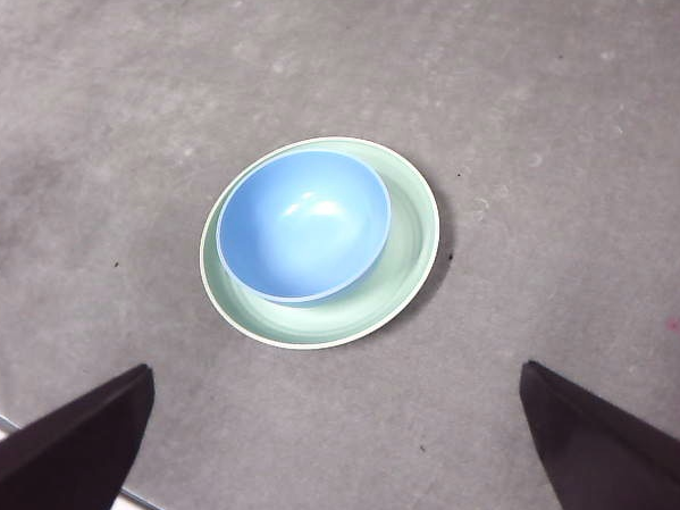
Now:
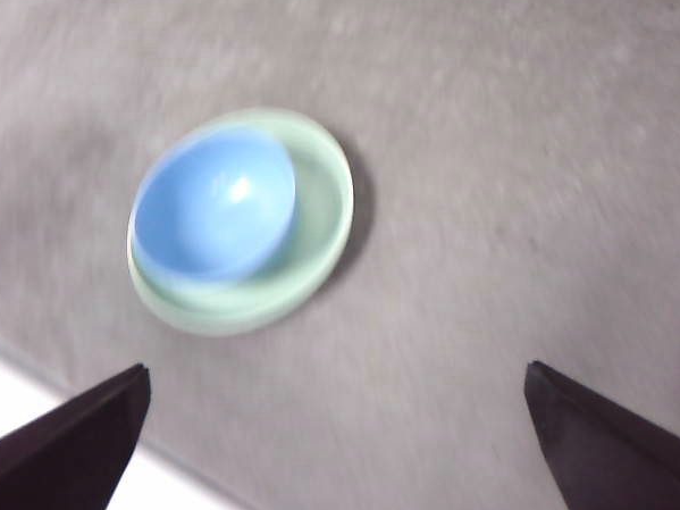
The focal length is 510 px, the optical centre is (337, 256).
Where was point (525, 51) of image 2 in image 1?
[445, 91]
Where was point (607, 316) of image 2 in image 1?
[519, 320]
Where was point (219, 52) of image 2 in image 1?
[167, 89]
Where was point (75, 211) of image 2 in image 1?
[18, 238]
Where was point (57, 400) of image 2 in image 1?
out of view
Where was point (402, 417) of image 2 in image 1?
[336, 422]
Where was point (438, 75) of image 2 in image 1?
[370, 111]
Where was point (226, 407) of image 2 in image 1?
[165, 422]
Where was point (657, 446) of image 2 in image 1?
on the gripper
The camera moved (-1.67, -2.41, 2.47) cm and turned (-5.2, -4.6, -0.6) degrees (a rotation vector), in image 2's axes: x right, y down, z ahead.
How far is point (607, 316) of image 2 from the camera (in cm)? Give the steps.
Match in image 1: (519, 320)
Lens distortion: small
With the camera's turn undone = (519, 320) rotated by (5.2, 4.6, 0.6) degrees = (565, 277)
Shift in x = 565 - 607 = -42 px
Pixels from centre = 565 - 337 = 228 px
Depth = (focal length * move right - pixels from centre * move ahead) / shift = (510 * (-1.67) - 228 * 2.47) / (-42) = (-851.7 - 563.16) / (-42) = -1414.86 / (-42) = 33.7 cm
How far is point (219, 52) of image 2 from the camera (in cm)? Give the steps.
Match in image 1: (167, 89)
Lens distortion: small
With the camera's turn undone = (167, 89) rotated by (5.2, 4.6, 0.6) degrees = (208, 39)
Shift in y = 39 - 52 = -13 px
Pixels from centre = 39 - 256 = -217 px
Depth = (focal length * move down - pixels from centre * move ahead) / shift = (510 * (-2.41) - (-217) * 2.47) / (-13) = (-1229.1 - (-535.99)) / (-13) = -693.11 / (-13) = 53.3 cm
